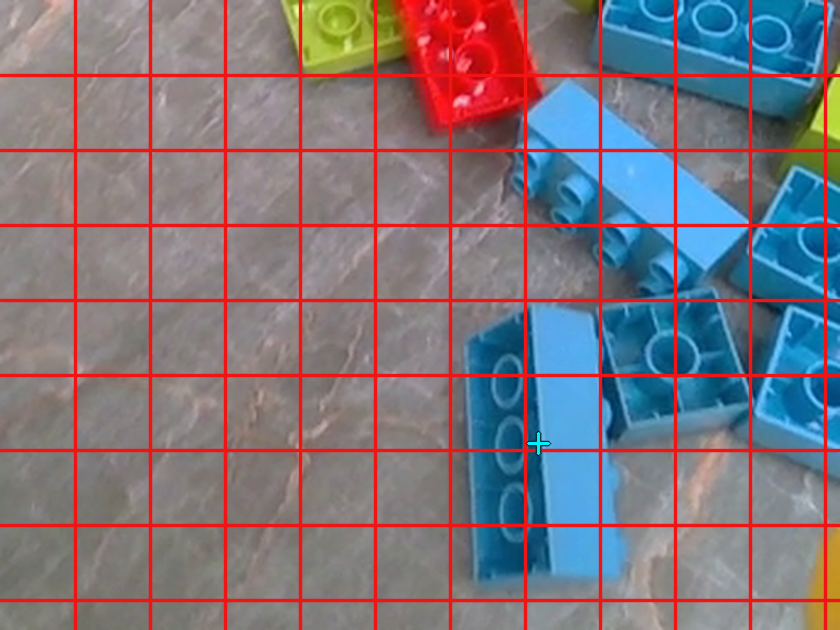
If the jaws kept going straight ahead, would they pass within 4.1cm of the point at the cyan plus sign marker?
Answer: No
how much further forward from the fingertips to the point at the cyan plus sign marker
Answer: 11cm
